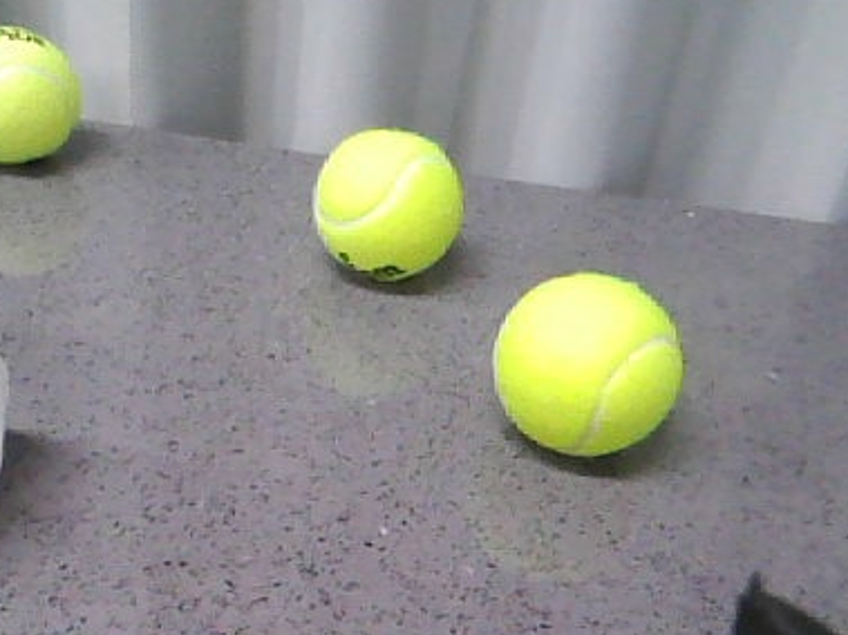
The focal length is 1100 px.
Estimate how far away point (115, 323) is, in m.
0.462
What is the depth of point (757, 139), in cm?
61.6
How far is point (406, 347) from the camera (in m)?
0.466
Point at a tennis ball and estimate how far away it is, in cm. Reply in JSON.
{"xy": [585, 347], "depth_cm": 38.2}
